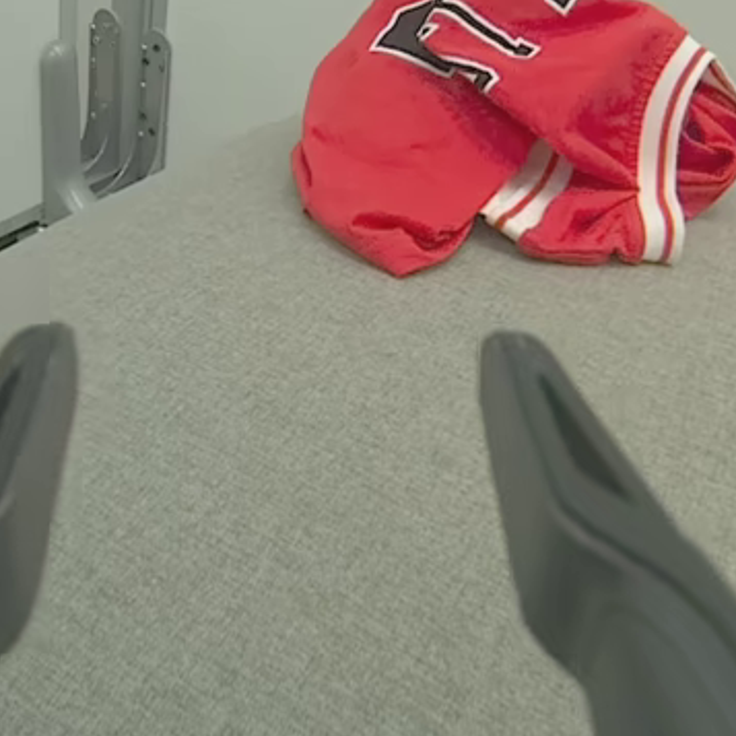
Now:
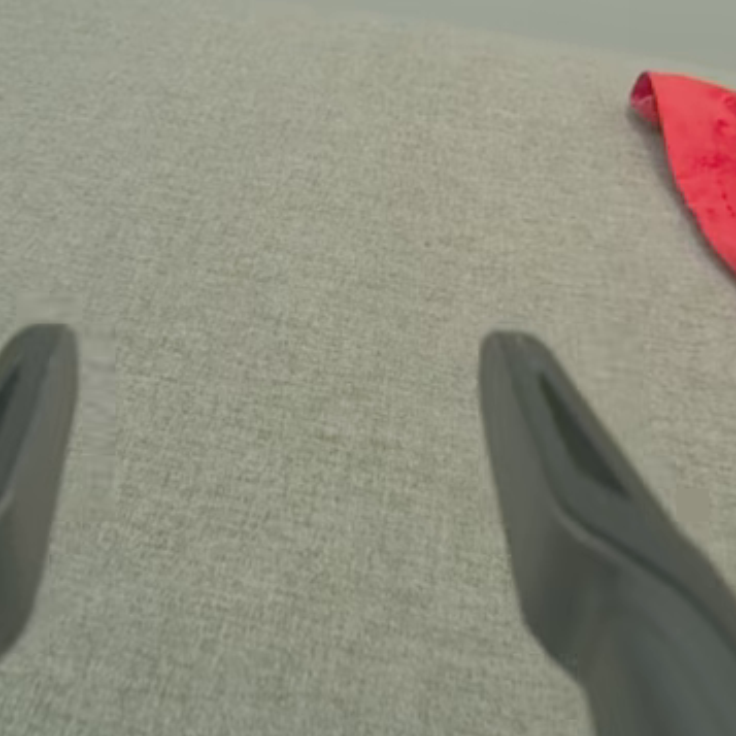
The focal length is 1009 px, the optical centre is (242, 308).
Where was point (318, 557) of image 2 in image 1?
out of view
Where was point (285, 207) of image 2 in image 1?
out of view
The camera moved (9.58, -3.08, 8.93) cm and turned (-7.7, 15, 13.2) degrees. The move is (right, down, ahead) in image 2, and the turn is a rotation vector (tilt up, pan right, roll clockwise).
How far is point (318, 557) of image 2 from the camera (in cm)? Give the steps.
Match in image 1: out of view, so can't triangulate
Estimated depth ≈ 21.2 cm
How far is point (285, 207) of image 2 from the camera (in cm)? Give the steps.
Match in image 1: out of view, so can't triangulate
Estimated depth ≈ 30.9 cm
